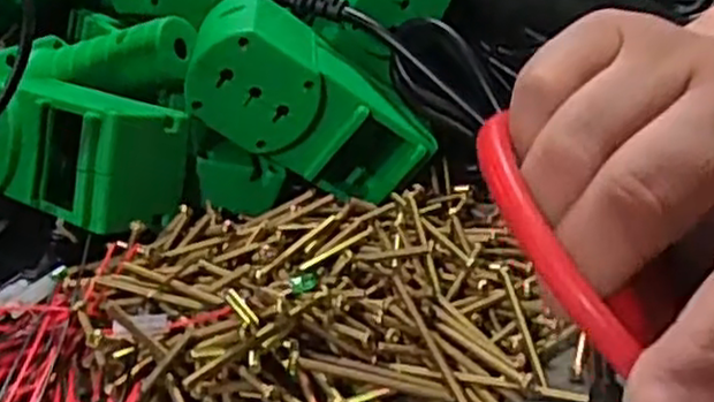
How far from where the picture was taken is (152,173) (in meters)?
0.334

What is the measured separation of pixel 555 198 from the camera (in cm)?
19.2

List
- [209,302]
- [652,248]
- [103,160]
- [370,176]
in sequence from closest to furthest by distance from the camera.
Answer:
[652,248] → [209,302] → [103,160] → [370,176]

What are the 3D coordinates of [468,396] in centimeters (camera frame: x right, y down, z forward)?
(3.7, 6.4, 27.5)

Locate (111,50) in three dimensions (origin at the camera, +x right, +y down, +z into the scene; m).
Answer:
(-0.120, -0.074, 0.391)

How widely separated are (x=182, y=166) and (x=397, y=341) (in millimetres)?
123

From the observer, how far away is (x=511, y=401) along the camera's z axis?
283 mm

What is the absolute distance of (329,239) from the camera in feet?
1.048

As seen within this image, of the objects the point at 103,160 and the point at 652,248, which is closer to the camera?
the point at 652,248

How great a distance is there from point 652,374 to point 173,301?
170 mm

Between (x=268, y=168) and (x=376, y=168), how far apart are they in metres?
0.067

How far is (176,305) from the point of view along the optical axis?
28.3 centimetres

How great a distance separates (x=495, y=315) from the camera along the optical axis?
1.078 ft

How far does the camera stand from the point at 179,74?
389 millimetres

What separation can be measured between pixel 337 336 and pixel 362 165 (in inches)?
5.73

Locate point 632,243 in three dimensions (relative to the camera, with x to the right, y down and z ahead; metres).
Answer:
(0.060, 0.009, 0.179)

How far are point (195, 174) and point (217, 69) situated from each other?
0.048m

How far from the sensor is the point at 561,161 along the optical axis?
188mm

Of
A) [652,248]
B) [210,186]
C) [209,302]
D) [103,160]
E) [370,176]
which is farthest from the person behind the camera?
[370,176]

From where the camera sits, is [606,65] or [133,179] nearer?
[606,65]

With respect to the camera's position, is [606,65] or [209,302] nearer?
[606,65]

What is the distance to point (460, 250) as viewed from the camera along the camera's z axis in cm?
33.1
